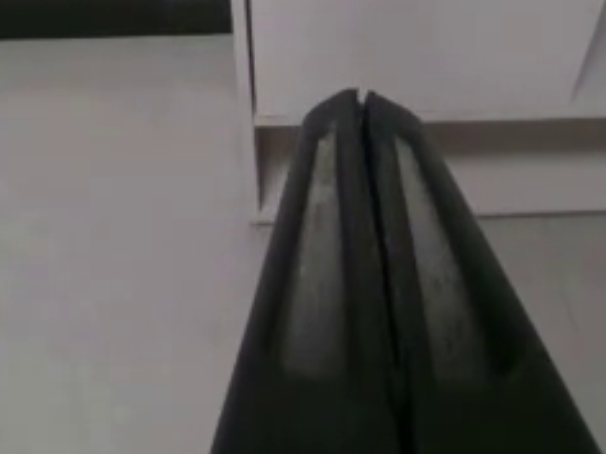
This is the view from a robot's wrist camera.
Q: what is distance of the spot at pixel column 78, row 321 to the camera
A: Estimated at 52.9 centimeters.
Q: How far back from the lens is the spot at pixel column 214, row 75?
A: Looks like 63.2 centimeters.
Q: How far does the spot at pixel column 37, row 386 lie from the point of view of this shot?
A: Maybe 50.6 centimeters.
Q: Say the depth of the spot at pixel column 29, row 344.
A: Depth: 52.0 centimeters.
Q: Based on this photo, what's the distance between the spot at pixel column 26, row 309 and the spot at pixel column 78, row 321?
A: About 3.5 centimeters, straight-line.
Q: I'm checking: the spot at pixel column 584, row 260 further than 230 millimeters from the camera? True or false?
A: true
